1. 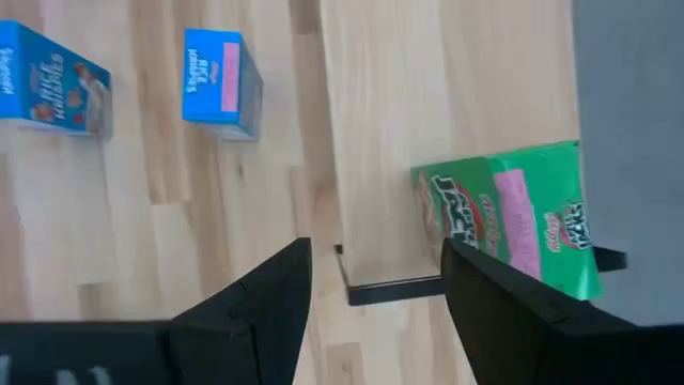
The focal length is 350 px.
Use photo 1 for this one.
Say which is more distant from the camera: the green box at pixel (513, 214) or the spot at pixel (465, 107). The spot at pixel (465, 107)
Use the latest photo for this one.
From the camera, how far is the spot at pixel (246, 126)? 0.319 m
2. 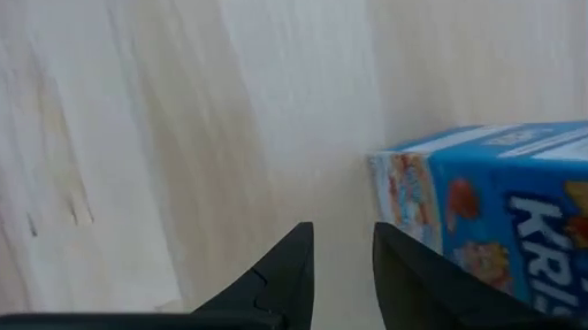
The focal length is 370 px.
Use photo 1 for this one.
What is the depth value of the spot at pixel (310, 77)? 0.399 m
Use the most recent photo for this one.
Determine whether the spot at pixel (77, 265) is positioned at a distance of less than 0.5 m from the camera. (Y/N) Y
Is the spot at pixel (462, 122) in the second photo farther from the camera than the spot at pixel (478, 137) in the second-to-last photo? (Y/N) N
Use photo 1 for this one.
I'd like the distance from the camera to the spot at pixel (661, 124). 1.365 m
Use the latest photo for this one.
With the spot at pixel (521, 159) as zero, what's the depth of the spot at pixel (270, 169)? 0.064 m
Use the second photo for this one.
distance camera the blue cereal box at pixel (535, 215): 0.071 m
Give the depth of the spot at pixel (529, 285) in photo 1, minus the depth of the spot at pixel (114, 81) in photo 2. -0.187 m
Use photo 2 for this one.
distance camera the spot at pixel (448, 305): 0.059 m
